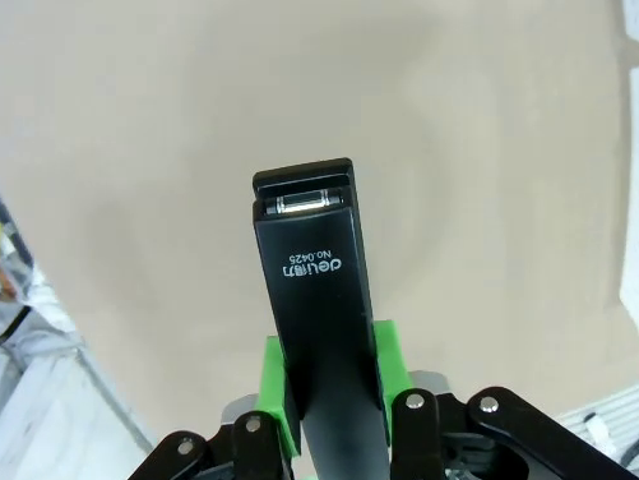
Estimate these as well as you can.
Of the two, point 330,41 and the stapler at 316,309, which one is farther back?

point 330,41

I wonder if point 285,427 is further away from the camera than point 165,166.

Nope.

What depth would a depth sensor at the camera report for point 119,350 in inches? Digits only.

12.2

depth from camera for point 126,81
Use inches. Digits only.

9.0

What depth would a depth sensor at the camera report for point 54,478 in inches? Digits only.

48.4

Checking: how far is point 333,38 from my camera right now in inches? Digits only.

9.2

what is distance between the stapler at 316,309 and point 285,427
Use inches. Digits only.

1.3

